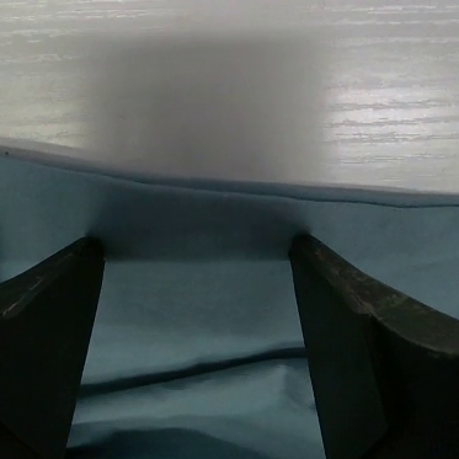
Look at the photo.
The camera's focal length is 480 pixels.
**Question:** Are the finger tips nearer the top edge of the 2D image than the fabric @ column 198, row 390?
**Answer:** Yes

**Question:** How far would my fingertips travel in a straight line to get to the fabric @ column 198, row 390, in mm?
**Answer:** Approximately 58 millimeters

